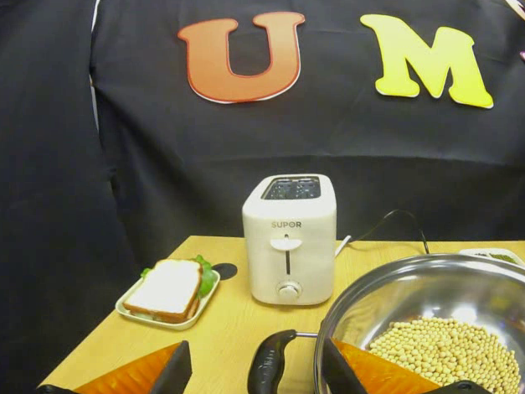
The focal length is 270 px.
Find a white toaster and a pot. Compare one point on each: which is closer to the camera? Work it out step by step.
White toaster: pixel (291, 209), depth: about 30.0 cm
Pot: pixel (477, 290), depth: about 24.0 cm
Comparison: 24.0 < 30.0
Closer: pot
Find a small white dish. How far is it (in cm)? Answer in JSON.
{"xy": [131, 315], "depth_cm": 32.4}
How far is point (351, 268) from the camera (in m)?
0.44
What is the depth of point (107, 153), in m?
0.60
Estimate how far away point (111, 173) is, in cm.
63.6
